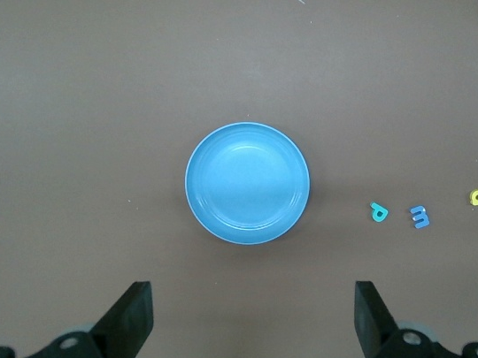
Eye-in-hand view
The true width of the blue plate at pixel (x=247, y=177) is 0.198 m.
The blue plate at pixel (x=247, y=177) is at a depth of 0.563 m.
